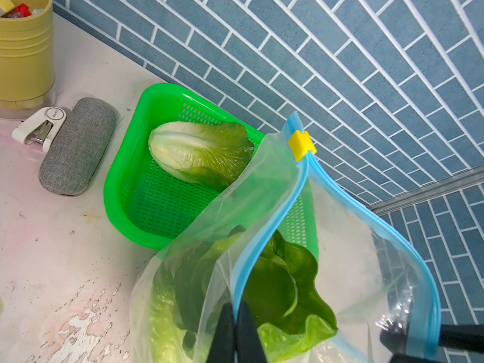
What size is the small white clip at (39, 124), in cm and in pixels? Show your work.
True size ≈ 5.6 cm
Edge pixels: (29, 143), (49, 107)
Size in pixels = sqrt((49 - 29)^2 + (143 - 107)^2) = 41 px
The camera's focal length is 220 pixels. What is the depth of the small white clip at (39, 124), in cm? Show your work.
Depth = focal length * true size / size in pixels = 220 * 5.6 / 41 = 30.0 cm
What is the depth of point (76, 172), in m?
0.307
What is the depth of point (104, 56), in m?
0.445
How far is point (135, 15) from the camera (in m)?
0.421
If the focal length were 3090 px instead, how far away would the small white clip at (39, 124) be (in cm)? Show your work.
Depth = focal length * true size / size in pixels = 3090 * 5.6 / 41 = 422.0 cm
